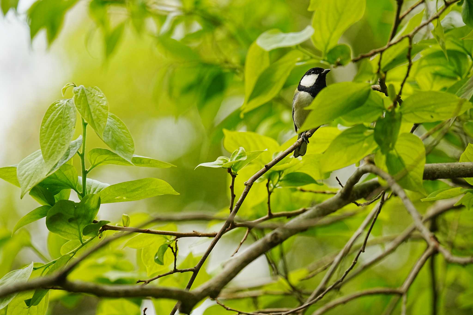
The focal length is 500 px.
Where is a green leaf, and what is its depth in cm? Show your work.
Pixel: (117, 160)
Opposite edges: (87, 155), (174, 166)
Size in pixels = sqrt((174 - 87)**2 + (166 - 155)**2) = 88 px
Real size ~ 10.0 cm
Depth = focal length * real size / size in pixels = 500 * 10.0 / 88 = 56.8 cm
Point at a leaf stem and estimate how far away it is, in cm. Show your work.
Pixel: (83, 159)
Opposite edges: (83, 118), (83, 196)
Size in pixels = 196 - 118 = 78 px
Real size ~ 9.0 cm
Depth = focal length * real size / size in pixels = 500 * 9.0 / 78 = 57.7 cm
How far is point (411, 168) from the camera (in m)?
0.537
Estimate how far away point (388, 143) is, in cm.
53.7
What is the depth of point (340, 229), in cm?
81.5
